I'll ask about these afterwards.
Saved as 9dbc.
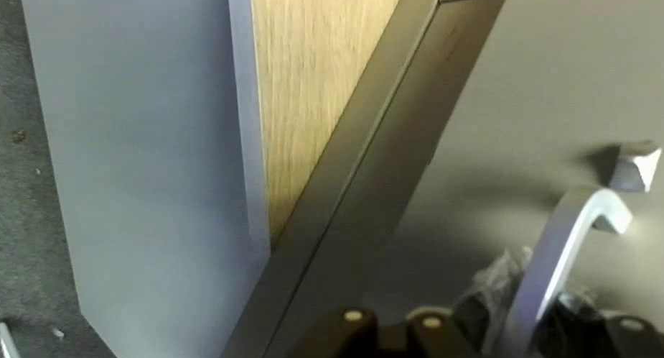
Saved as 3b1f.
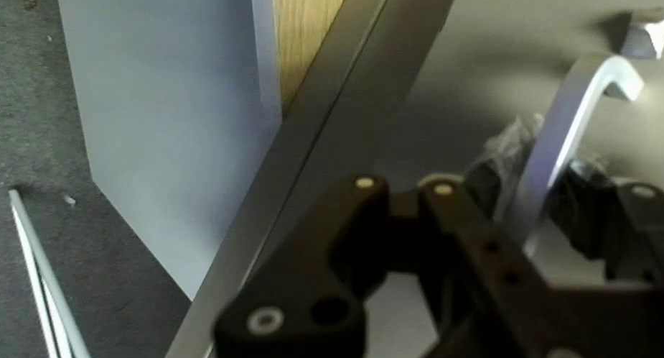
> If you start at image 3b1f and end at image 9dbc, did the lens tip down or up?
Up.
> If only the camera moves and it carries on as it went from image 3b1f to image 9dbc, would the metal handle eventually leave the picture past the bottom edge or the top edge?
The bottom edge.
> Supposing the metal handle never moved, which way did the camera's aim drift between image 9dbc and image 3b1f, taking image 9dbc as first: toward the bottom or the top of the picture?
The bottom.
